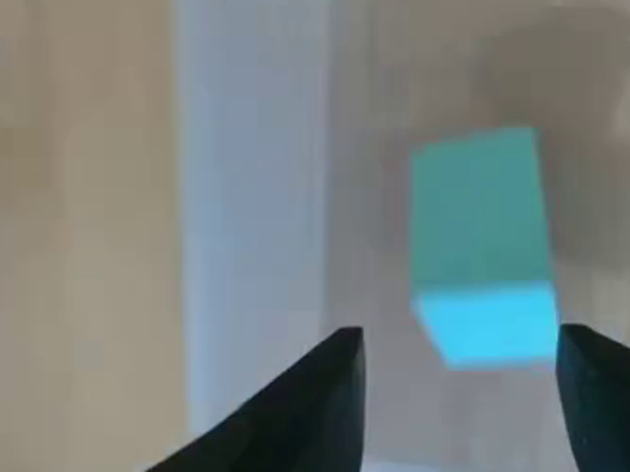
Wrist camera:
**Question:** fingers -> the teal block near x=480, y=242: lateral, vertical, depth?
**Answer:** right by 0.004 meters / up by 0.012 meters / forward by 0.026 meters

